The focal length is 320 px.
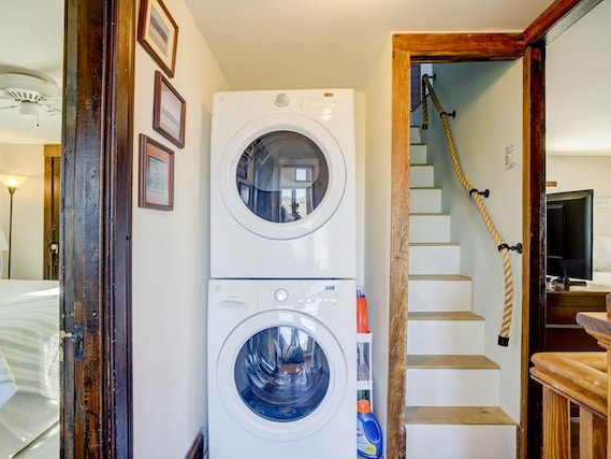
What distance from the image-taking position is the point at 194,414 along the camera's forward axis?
142 centimetres

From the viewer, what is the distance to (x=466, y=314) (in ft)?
6.72

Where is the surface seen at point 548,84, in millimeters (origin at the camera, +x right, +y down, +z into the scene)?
(1590, -951, 2134)

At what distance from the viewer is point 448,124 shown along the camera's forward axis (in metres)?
2.36

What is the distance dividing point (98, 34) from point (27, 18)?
48.6 inches

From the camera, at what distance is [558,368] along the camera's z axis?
2.08ft

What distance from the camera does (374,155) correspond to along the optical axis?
6.38 feet

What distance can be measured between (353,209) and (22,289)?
8.65 feet

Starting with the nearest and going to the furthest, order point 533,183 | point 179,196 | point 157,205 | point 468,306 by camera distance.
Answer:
point 157,205, point 179,196, point 533,183, point 468,306

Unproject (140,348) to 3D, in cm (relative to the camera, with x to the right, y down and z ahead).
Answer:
(-52, 37, 98)

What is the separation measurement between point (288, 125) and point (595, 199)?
393cm

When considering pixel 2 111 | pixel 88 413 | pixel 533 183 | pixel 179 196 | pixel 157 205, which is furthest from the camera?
pixel 2 111

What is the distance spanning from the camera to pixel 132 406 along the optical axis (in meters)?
0.91

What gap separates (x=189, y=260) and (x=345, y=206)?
2.38 ft

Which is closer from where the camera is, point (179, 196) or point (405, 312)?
point (179, 196)

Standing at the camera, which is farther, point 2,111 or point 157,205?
point 2,111

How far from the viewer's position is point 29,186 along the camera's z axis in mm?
3671

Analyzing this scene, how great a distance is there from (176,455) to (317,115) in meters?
1.52

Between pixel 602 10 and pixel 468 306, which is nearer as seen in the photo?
pixel 602 10

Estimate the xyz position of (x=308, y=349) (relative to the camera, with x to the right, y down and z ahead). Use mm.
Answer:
(14, 559, 1478)

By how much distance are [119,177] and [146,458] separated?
2.93ft

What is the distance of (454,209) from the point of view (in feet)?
7.94

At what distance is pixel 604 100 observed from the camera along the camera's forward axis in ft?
7.91
